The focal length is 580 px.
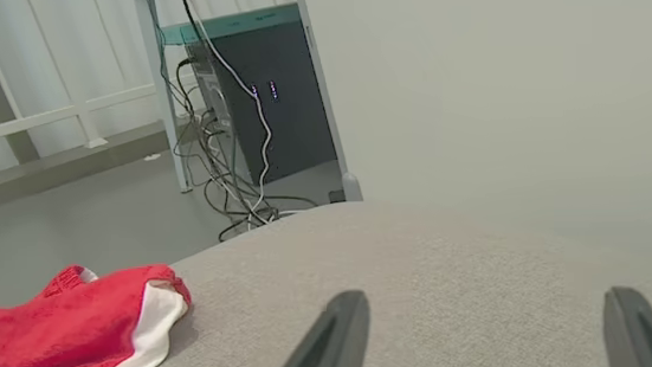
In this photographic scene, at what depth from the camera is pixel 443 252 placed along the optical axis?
0.467 meters

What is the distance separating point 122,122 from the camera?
2602 millimetres

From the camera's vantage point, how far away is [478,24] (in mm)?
770

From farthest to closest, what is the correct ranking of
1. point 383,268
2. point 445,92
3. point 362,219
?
1. point 445,92
2. point 362,219
3. point 383,268

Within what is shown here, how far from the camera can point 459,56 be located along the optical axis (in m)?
0.818

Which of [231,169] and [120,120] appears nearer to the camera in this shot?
[231,169]

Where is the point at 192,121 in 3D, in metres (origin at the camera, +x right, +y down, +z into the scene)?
(-0.386, -0.183, 1.900)

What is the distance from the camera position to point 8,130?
2.409 meters

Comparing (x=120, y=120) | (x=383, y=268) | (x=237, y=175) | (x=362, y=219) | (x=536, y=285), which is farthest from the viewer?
(x=120, y=120)

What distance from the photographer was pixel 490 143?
0.823m

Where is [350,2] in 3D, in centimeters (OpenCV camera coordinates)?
(4.1, -28.9, 96.6)

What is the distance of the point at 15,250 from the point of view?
203.0cm

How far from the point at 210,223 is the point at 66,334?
4.752 ft

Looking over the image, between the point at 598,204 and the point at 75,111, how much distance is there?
2205mm

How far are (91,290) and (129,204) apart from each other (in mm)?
1807

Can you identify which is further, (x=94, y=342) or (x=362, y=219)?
(x=362, y=219)

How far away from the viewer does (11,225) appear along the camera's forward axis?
90.14 inches

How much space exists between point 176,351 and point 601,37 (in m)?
0.542

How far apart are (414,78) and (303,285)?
53.4cm

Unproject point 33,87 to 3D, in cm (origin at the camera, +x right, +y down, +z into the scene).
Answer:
(-104.9, -35.1, 246.1)

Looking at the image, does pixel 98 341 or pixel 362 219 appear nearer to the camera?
pixel 98 341

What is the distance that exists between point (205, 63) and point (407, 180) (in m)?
0.911

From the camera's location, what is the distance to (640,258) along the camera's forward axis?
1.276ft
